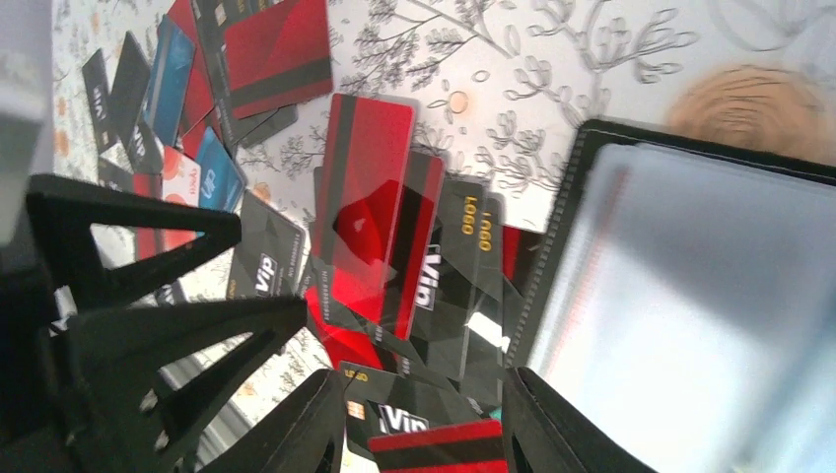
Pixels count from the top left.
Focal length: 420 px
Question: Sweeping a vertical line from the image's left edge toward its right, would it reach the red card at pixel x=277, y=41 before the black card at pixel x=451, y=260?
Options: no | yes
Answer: yes

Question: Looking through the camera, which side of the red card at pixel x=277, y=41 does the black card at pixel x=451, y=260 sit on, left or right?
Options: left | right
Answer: right

